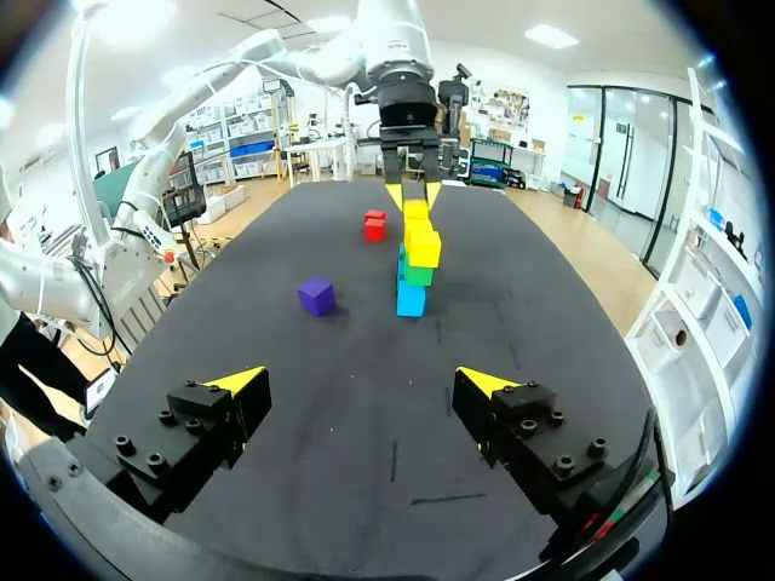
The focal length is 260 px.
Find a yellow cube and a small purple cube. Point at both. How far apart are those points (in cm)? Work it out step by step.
Yellow cube: at (424, 254), depth ≈ 25.9 cm
Small purple cube: at (316, 293), depth ≈ 28.1 cm
Difference in the image plane ≈ 12.2 cm
Depth difference = 28.1 - 25.9 = 2.2 cm
Distance = √(difference in the image plane² + depth difference²) = √(12.2² + 2.2²) = 12.4 cm
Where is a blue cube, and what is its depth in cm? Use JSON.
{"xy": [409, 305], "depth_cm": 28.7}
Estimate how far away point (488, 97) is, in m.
3.38
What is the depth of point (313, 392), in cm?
21.3
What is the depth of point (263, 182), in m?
3.93
